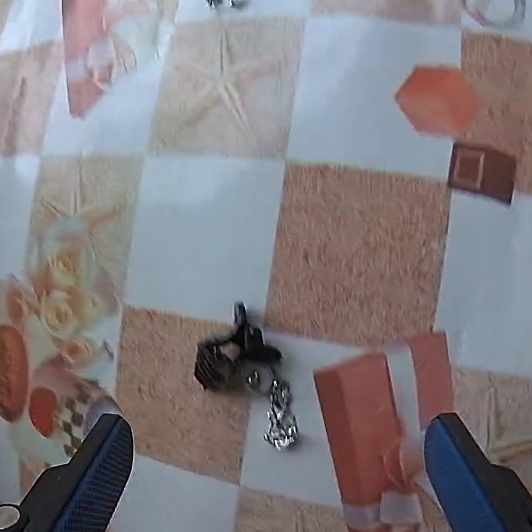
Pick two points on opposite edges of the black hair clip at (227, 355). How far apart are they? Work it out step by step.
True span ≈ 3.3 cm
Endpoints: (196, 380), (260, 330)
Span in the image = √((260 - 196)² + (380 - 330)²) = 81 px
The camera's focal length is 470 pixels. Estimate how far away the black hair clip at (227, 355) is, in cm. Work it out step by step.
Depth = focal length · true span / span in the image = 470 · 3.3 / 81 = 19.1 cm
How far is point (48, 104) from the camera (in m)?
0.209
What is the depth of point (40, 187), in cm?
21.1
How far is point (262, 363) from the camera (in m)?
0.180
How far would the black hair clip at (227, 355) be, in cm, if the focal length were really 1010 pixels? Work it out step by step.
Depth = focal length · true span / span in the image = 1010 · 3.3 / 81 = 41.1 cm
